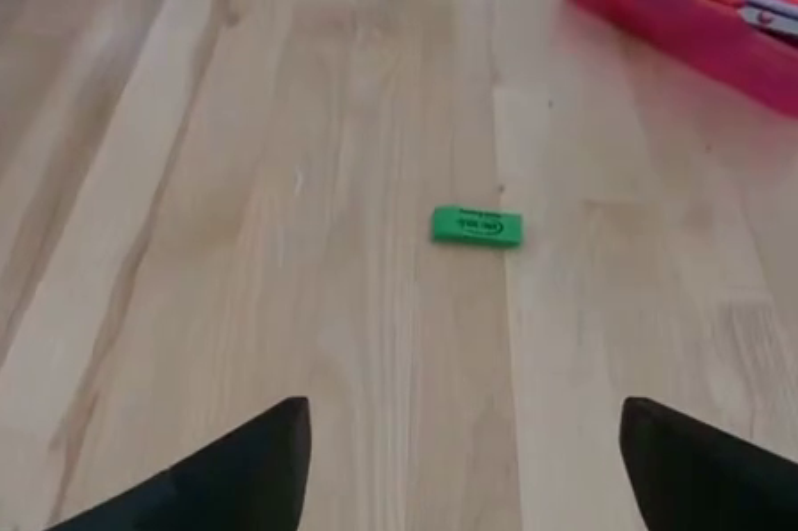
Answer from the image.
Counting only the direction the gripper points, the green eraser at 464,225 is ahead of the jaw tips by 209 millimeters.
